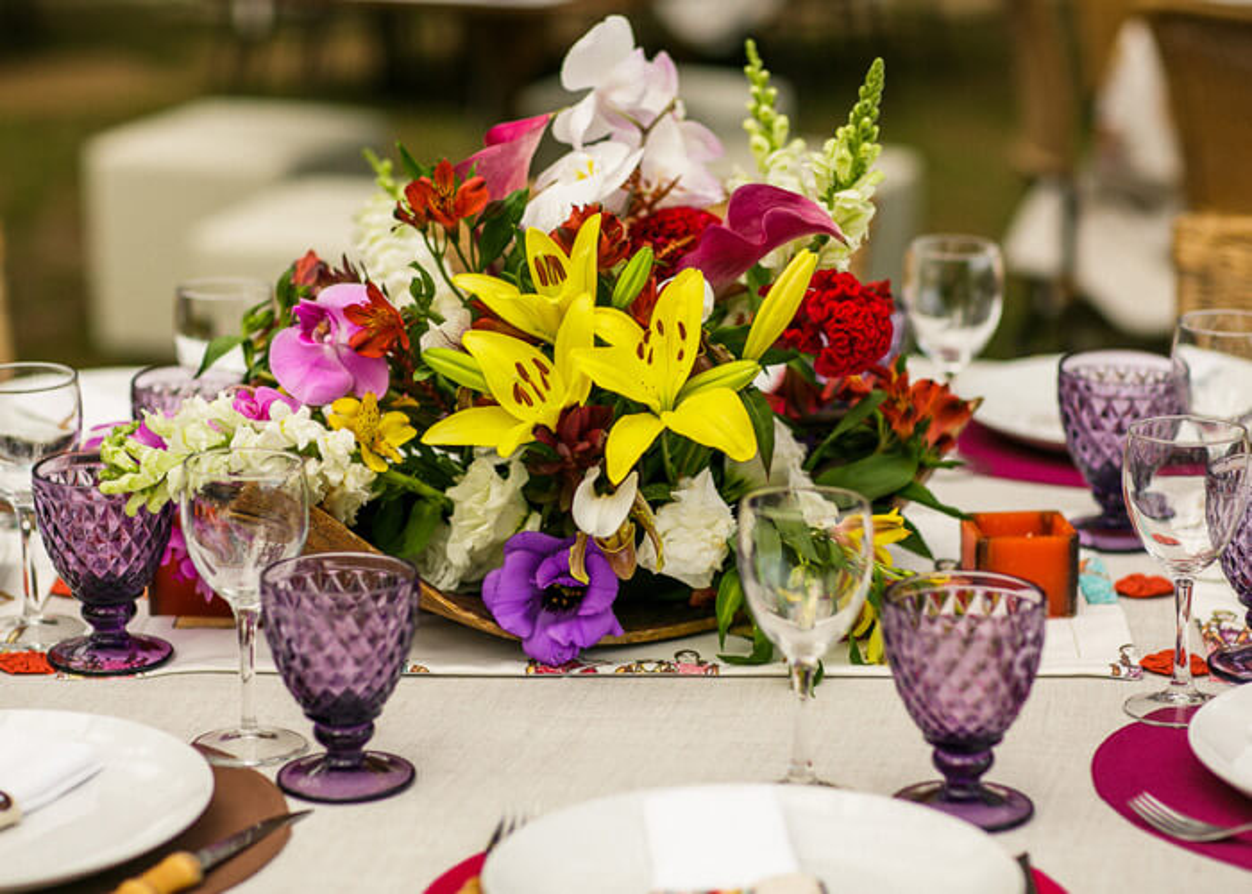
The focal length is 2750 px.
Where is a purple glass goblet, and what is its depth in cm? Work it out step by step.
Pixel: (964, 680)
Opposite edges: (959, 573), (975, 825)
Size in the image = √((975 − 959)² + (825 − 573)²) = 253 px
True size ≈ 13.4 cm
Distance from the camera = focal length × true size ÷ size in the image = 2750 × 13.4 ÷ 253 = 145.7 cm
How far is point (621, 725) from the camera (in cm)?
161.0
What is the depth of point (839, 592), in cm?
147.1
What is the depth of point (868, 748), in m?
1.58
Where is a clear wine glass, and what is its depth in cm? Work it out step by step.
Pixel: (233, 562)
Opposite edges: (240, 451), (251, 766)
Size in the image = √((251 − 240)² + (766 − 451)²) = 315 px
True size ≈ 17.7 cm
Distance from the camera = focal length × true size ÷ size in the image = 2750 × 17.7 ÷ 315 = 154.5 cm
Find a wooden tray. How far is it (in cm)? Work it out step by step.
Pixel: (480, 615)
Opposite edges: (304, 548), (716, 626)
Size in the image = √((716 − 304)² + (626 − 548)²) = 419 px
True size ≈ 26.1 cm
Distance from the camera = focal length × true size ÷ size in the image = 2750 × 26.1 ÷ 419 = 171.3 cm
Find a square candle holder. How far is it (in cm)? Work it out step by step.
Pixel: (1027, 551)
Opposite edges: (963, 521), (1077, 578)
Size in the image = √((1077 − 963)² + (578 − 521)²) = 127 px
True size ≈ 8.2 cm
Distance from the camera = focal length × true size ÷ size in the image = 2750 × 8.2 ÷ 127 = 177.6 cm
